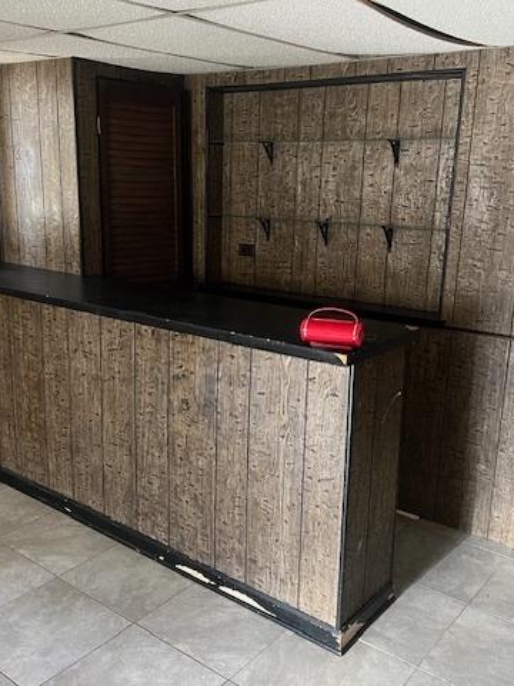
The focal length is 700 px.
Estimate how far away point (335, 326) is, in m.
2.248
